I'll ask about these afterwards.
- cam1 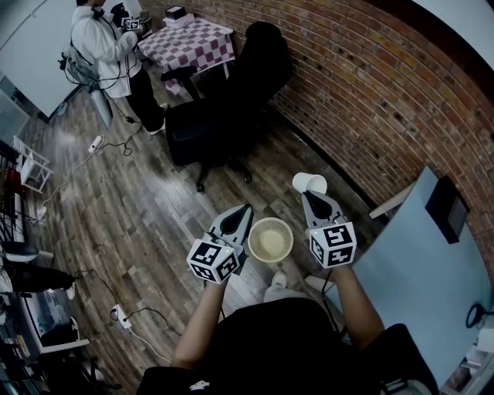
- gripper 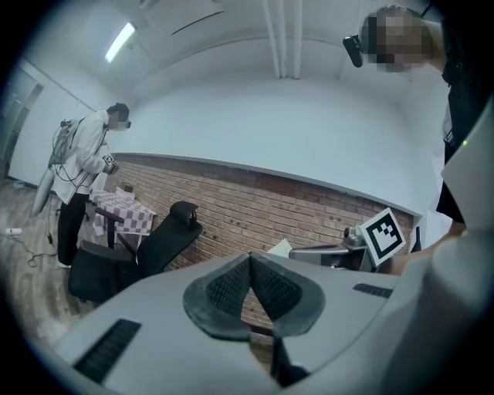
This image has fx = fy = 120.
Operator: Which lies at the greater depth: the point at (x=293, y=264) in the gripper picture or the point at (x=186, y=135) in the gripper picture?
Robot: point at (x=186, y=135) in the gripper picture
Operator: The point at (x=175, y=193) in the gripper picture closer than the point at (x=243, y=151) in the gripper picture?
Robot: no
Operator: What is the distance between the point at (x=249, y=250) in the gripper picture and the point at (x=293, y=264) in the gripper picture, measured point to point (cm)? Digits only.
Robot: 89.0
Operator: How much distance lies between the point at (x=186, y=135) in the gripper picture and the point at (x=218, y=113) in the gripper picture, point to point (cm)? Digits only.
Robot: 42.6
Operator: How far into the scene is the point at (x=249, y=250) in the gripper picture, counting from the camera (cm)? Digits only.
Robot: 88.3
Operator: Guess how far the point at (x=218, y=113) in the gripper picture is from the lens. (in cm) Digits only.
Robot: 108.7
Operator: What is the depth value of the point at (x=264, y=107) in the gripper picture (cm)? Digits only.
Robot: 99.1
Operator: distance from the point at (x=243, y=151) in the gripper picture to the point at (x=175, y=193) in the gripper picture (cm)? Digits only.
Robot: 84.7
